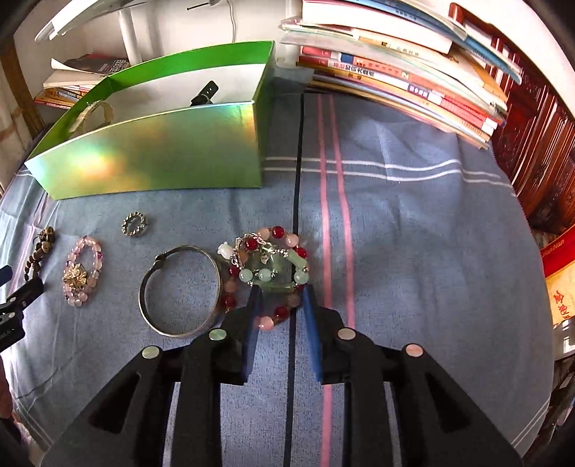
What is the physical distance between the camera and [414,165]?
187mm

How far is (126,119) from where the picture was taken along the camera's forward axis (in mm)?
240

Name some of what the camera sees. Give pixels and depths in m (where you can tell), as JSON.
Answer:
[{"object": "box", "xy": [158, 155], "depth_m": 0.133}, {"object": "bangle", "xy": [180, 290]}, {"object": "dark wooden chair", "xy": [534, 151]}, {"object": "black cable", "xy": [297, 188]}]

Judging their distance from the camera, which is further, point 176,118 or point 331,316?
point 176,118

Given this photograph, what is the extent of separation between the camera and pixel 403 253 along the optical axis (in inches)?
5.59

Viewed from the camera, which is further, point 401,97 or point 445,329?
point 401,97

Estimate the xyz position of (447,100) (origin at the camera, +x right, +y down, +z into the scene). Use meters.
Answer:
(0.212, -0.176, 0.201)

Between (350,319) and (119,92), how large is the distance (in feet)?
1.41

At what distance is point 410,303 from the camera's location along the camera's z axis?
0.12 meters

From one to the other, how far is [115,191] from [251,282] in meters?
0.16

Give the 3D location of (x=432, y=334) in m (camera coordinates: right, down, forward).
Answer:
(0.095, 0.065, 0.114)

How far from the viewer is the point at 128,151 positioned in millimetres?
126

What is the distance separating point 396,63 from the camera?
17.4cm

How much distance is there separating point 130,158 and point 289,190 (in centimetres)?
12.7

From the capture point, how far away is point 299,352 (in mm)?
112

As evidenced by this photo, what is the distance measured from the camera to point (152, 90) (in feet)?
0.81

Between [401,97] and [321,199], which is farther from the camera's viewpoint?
[401,97]

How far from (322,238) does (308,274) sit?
0.03 metres
